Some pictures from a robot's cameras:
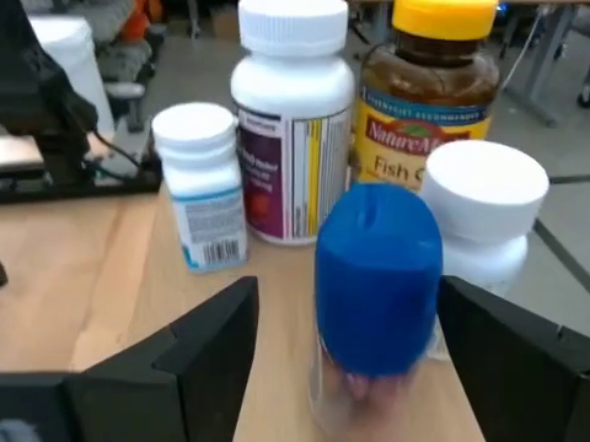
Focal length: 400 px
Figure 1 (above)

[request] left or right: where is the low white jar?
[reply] right
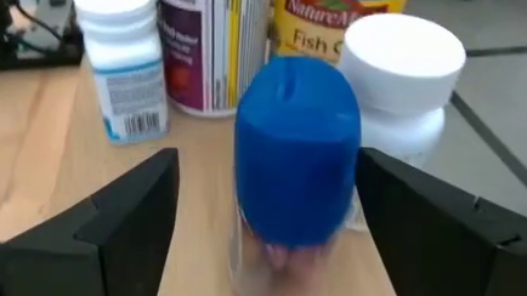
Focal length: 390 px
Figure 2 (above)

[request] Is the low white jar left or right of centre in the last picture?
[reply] right
